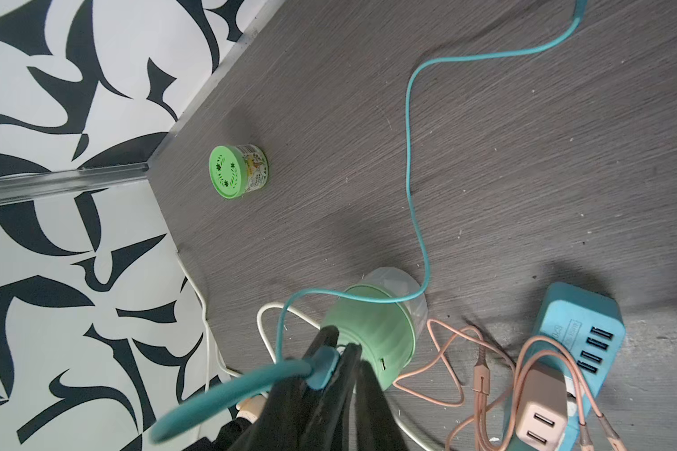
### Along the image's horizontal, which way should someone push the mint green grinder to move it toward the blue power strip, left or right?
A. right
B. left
A

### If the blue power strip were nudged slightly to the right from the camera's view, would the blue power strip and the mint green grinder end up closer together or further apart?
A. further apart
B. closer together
A

